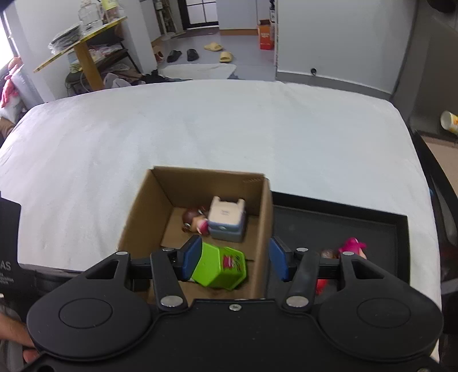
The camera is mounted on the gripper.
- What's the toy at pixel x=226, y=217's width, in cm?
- 5 centimetres
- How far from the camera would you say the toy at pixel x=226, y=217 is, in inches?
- 10 inches
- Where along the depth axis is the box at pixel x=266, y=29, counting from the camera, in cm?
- 151 centimetres
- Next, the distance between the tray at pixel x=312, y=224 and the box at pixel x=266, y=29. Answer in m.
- 1.96 metres
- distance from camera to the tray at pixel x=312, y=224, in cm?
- 30 centimetres
